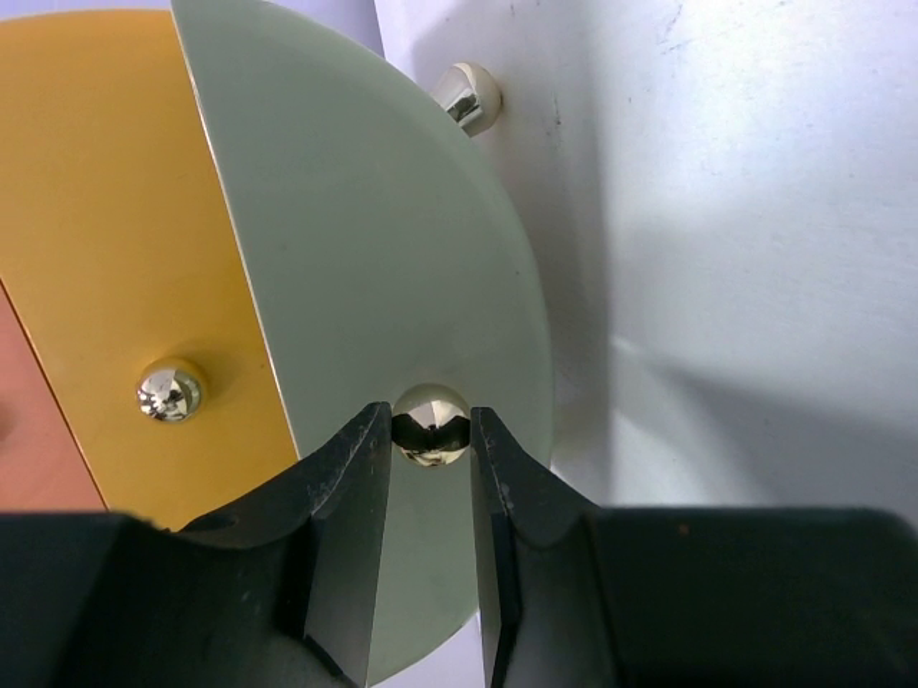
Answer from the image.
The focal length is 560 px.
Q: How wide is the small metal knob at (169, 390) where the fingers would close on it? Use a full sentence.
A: The small metal knob at (169, 390) is approximately 0.021 metres in width.
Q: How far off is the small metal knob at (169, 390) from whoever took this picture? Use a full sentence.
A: In this image, the depth of the small metal knob at (169, 390) is roughly 0.186 metres.
